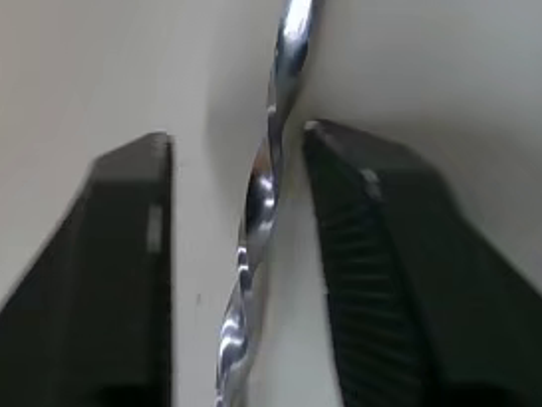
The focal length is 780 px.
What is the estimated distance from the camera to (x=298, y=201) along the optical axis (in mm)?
106

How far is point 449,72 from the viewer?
0.305 feet

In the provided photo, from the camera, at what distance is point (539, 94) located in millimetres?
90

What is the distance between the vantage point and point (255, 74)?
0.343 feet

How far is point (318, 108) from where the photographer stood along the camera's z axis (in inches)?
3.99

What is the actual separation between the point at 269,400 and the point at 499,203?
0.042m

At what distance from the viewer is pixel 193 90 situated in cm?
11.0

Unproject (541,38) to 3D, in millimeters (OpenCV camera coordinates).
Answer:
(30, -18, 88)

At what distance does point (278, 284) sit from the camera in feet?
0.356

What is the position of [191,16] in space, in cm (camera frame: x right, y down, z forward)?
(-1.1, -2.6, 10.7)

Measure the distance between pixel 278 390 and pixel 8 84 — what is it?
0.069 meters

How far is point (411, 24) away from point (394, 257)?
3.3cm

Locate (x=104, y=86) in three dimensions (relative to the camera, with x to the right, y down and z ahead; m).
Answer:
(-0.026, -0.018, 0.119)

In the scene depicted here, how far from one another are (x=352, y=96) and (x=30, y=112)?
0.060 m

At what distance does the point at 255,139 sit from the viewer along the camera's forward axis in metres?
0.106

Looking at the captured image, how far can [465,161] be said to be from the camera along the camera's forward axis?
3.73 inches

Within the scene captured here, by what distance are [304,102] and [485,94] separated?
0.074 feet
